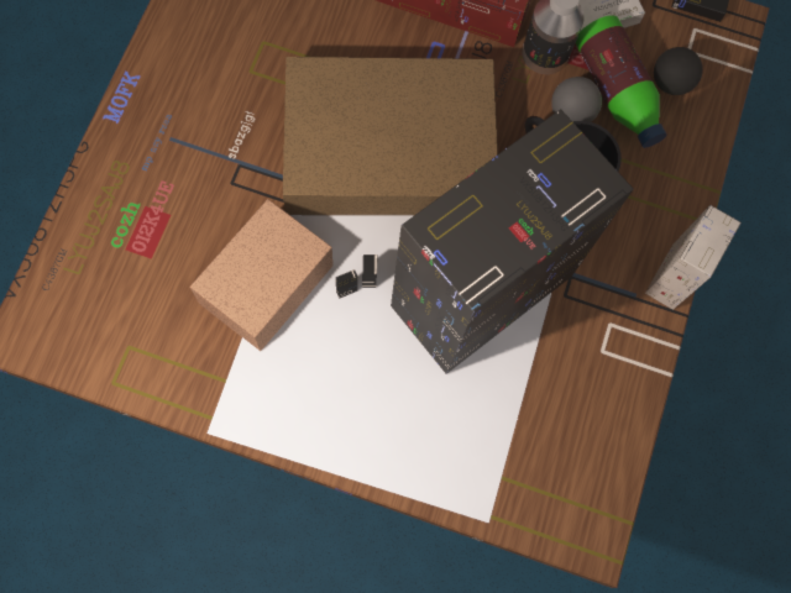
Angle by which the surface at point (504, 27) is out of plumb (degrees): 0 degrees
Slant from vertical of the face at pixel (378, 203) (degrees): 0 degrees
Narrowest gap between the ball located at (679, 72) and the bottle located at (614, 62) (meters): 0.011 metres
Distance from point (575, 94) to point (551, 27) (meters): 0.078 metres
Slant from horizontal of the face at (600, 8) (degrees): 0 degrees
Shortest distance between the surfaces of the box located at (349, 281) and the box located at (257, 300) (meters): 0.022 metres
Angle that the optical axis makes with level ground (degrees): 73 degrees
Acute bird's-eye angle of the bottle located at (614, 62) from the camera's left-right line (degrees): 68 degrees
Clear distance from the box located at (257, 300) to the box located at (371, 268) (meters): 0.033 metres
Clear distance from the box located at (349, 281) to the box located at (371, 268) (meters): 0.006 metres
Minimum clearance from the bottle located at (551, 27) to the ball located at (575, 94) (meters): 0.027 metres
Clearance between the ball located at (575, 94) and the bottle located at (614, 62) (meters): 0.006 metres
